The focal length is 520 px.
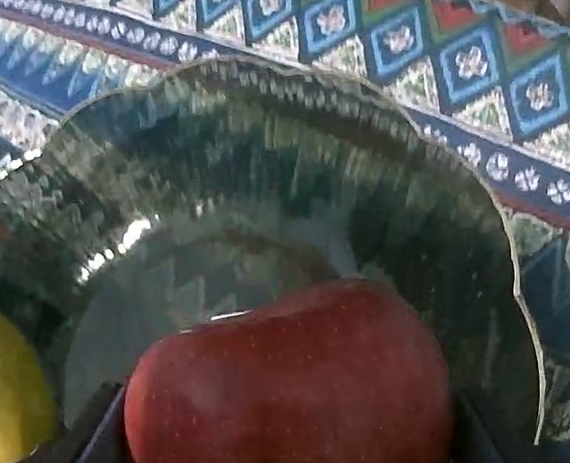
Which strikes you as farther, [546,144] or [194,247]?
[194,247]

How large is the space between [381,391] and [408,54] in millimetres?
183

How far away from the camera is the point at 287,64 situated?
246mm

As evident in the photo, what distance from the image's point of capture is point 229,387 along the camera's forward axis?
8.6 centimetres

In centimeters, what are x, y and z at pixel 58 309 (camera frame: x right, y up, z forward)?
(-11.0, -3.7, 23.4)

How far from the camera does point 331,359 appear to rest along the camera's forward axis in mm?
86

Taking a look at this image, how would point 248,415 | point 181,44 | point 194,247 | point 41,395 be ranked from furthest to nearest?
point 181,44, point 194,247, point 41,395, point 248,415

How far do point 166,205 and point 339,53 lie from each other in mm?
110

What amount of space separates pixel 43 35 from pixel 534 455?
362mm

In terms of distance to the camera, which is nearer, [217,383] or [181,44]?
[217,383]

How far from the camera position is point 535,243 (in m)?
0.183

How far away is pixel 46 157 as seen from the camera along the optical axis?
0.755 feet

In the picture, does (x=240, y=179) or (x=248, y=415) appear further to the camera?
(x=240, y=179)

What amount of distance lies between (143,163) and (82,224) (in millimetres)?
42

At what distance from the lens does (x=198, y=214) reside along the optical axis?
0.236 meters

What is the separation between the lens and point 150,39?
0.921 ft

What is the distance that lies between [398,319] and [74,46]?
291mm

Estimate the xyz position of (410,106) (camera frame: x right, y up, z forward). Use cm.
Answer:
(5.5, 5.5, 22.0)

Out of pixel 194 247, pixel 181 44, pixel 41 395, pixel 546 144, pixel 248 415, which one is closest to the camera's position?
pixel 248 415

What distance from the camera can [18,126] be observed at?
0.292 meters

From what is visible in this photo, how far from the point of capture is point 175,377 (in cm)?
9.1

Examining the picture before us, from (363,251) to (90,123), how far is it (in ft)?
0.462

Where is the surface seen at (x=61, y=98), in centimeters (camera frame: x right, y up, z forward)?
(-13.6, 8.3, 29.0)
